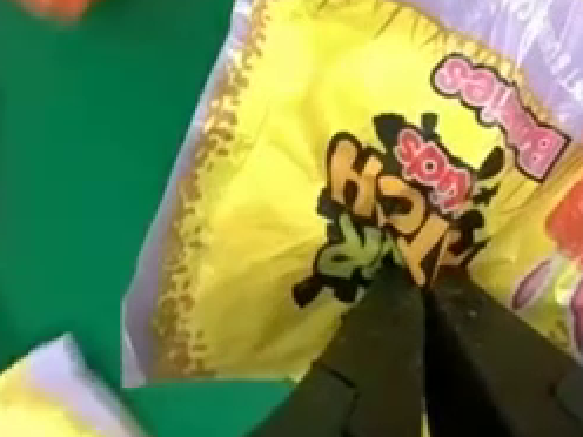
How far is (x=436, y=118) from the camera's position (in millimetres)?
93

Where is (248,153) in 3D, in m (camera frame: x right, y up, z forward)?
(-0.005, 0.008, 0.093)

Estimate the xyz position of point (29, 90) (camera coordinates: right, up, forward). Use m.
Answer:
(-0.057, 0.028, 0.169)

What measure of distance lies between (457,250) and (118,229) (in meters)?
0.10

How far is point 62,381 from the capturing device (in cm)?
17.8

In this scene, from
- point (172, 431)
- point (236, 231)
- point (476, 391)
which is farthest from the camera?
point (172, 431)

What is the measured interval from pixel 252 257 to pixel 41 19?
0.322 ft

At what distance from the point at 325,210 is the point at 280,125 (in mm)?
12

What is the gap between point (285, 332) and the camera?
0.10m

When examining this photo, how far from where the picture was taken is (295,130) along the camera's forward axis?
9.4 cm

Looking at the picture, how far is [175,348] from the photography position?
9.8 cm

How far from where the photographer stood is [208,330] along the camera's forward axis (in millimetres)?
98

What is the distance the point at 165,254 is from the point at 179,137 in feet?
0.27

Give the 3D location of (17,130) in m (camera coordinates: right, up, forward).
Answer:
(-0.060, 0.020, 0.171)

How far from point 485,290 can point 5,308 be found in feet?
0.40

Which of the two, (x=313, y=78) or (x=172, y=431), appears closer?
(x=313, y=78)

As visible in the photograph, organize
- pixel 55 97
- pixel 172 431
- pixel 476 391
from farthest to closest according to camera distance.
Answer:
pixel 172 431, pixel 55 97, pixel 476 391

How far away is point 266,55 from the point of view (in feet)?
0.30

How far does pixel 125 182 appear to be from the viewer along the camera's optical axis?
17.6 cm

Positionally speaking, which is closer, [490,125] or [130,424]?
[490,125]

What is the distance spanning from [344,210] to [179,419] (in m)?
0.11

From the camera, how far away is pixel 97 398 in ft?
0.59
